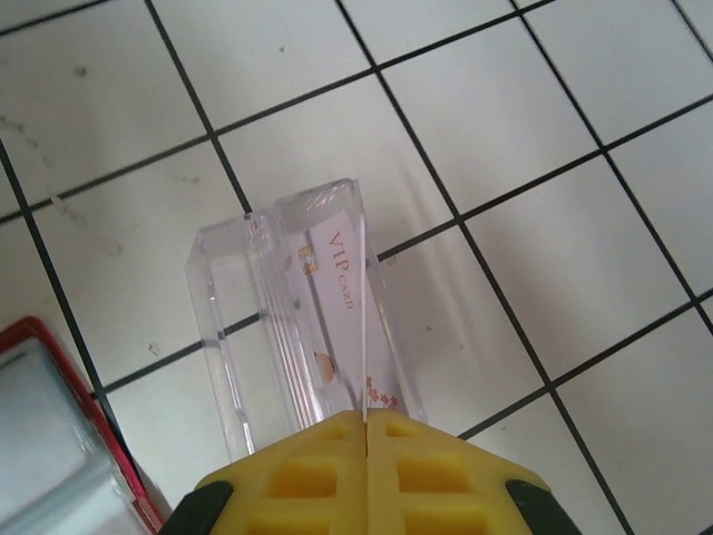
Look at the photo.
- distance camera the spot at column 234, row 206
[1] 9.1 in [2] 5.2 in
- [1]
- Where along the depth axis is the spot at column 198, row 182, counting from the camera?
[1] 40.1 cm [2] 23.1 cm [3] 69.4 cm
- [2]
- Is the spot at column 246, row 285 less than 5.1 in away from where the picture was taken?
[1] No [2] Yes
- [1]
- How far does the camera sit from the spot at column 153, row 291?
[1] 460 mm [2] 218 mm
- [2]
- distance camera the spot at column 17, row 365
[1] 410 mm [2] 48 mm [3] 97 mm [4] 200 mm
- [4]
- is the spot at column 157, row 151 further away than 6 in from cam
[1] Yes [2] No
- [1]
